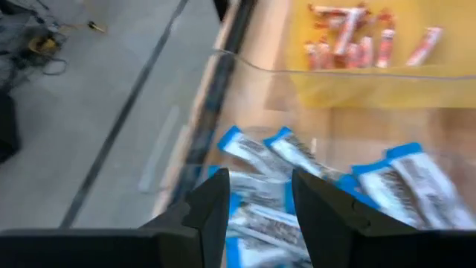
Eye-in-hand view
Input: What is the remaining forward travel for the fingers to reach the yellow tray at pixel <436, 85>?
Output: about 114 millimetres
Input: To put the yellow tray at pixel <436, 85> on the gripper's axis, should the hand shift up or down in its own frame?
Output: up
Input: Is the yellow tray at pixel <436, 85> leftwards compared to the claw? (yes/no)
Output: no
